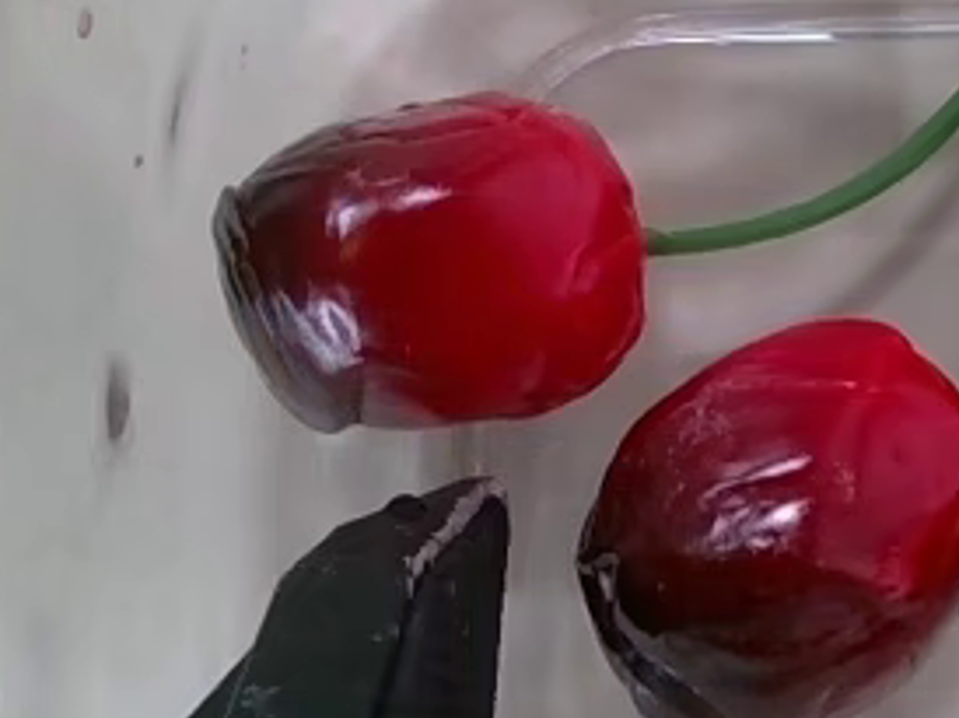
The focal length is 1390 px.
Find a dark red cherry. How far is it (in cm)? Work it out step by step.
Location: (764, 565)
Edge pixels: (696, 377), (883, 689)
Size in the image = √((883 - 696)² + (689 - 377)²) = 364 px
Physical size ≈ 2.5 cm
Depth = focal length · physical size / size in the image = 1390 · 2.5 / 364 = 9.5 cm
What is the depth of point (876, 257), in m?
0.111
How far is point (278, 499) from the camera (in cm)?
11.9
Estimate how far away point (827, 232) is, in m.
0.111
